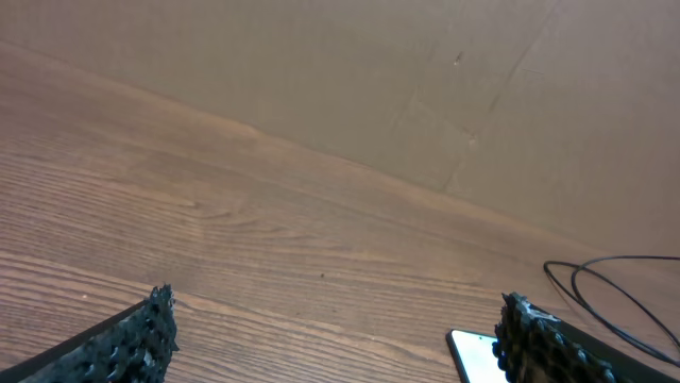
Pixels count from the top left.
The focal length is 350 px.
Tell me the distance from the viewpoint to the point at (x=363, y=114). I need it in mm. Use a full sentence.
Along the camera's viewing axis, the point at (x=363, y=114) is 603 mm out.

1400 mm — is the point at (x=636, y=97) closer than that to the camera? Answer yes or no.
yes

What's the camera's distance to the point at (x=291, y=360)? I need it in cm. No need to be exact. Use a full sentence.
The point at (x=291, y=360) appears at a camera distance of 27 cm.

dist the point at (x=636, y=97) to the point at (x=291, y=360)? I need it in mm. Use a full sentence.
The vector from the point at (x=636, y=97) to the point at (x=291, y=360) has a length of 721 mm.

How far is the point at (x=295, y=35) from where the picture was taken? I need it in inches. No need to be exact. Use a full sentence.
The point at (x=295, y=35) lies at roughly 21 in from the camera.

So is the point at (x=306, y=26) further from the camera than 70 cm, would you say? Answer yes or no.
no

